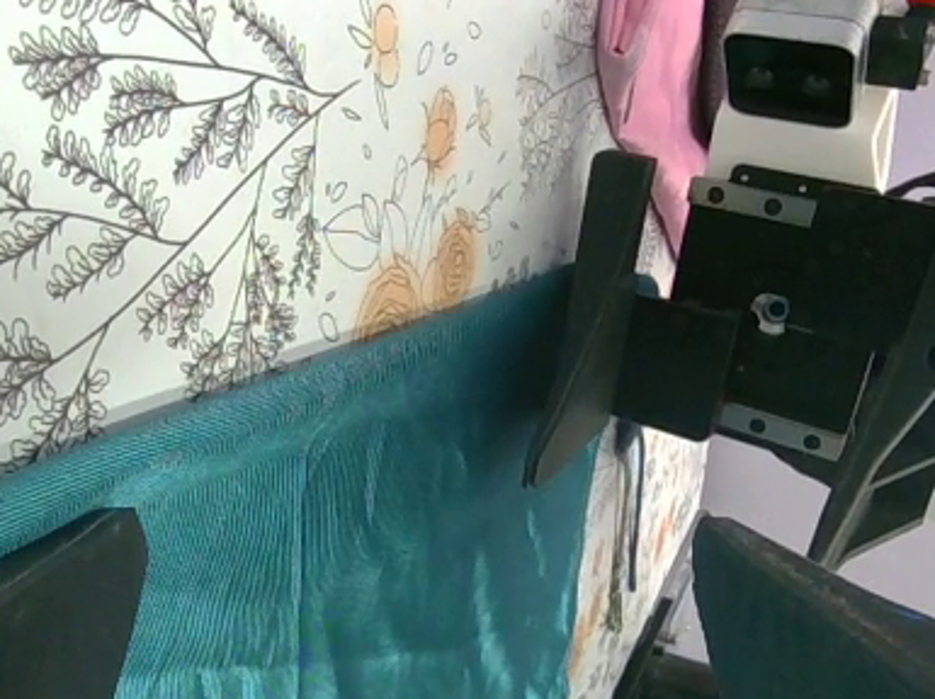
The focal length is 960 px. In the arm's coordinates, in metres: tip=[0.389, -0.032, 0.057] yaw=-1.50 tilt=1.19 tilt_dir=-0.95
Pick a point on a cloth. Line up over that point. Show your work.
Cloth: pixel (338, 690)
Going straight down, the gripper lands at: (193, 484)
Offset right in the image ≈ 0.051 m
Offset up in the image ≈ -0.079 m
Image right, in the arm's axes = (cos(yaw), sin(yaw)) = (cos(-1.50), sin(-1.50)) = (0.071, -0.997)
Image up, in the arm's axes = (-sin(yaw), cos(yaw)) = (0.997, 0.071)
Move = offset right * image right + offset up * image up = 0.051 * (0.071, -0.997) + (-0.079) * (0.997, 0.071) = (-0.075, -0.056) m
Target = tip + move = (0.389, -0.032) + (-0.075, -0.056) = (0.314, -0.088) m
Distance to move = sqrt((-0.075)^2 + (-0.056)^2) = 0.094 m
Lined up before the move (within 0.02 m)? 0.094 >= 0.02, so no
